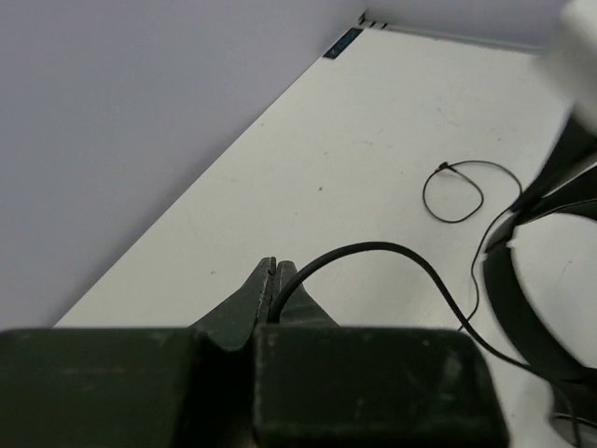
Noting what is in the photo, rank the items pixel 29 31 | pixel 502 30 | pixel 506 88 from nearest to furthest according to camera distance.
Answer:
pixel 29 31 < pixel 506 88 < pixel 502 30

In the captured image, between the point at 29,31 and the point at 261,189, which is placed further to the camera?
the point at 261,189

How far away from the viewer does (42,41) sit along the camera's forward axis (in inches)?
16.43

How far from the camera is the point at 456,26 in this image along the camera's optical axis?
708 millimetres

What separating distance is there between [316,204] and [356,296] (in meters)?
0.159

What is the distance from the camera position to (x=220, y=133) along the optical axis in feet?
2.187

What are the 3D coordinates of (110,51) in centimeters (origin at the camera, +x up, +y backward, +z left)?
(23.0, -47.4, 23.7)

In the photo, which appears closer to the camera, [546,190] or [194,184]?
[546,190]

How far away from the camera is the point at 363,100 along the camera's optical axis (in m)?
0.647

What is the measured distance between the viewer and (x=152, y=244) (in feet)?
1.989

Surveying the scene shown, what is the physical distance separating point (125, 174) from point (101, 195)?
48mm

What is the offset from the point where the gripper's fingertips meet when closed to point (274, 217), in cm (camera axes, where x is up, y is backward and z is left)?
(3.2, -41.4, 2.0)

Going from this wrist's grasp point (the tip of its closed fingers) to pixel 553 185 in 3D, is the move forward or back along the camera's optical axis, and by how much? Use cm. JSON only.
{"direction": "forward", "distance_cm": 6.7}

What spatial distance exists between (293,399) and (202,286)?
0.526 metres

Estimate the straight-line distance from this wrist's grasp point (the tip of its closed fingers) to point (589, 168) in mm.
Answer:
178

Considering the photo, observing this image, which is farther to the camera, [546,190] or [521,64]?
[521,64]

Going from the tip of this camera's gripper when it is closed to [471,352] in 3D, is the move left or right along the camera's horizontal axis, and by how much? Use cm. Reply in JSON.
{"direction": "right", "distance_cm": 2.2}

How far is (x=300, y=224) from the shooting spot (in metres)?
0.543

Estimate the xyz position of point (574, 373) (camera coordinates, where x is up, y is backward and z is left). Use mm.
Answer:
(-75, -186, -145)

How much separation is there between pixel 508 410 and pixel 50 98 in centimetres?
62.1

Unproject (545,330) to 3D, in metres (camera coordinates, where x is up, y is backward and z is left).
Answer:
(-0.054, -0.190, -0.133)

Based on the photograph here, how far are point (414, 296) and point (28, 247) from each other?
1.719 feet

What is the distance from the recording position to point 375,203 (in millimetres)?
527

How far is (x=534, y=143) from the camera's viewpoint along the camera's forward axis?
50.6 centimetres

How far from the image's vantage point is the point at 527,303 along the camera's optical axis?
7.66 inches

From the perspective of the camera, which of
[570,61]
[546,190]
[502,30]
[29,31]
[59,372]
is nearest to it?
[59,372]

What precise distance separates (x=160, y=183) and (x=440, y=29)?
0.626 m
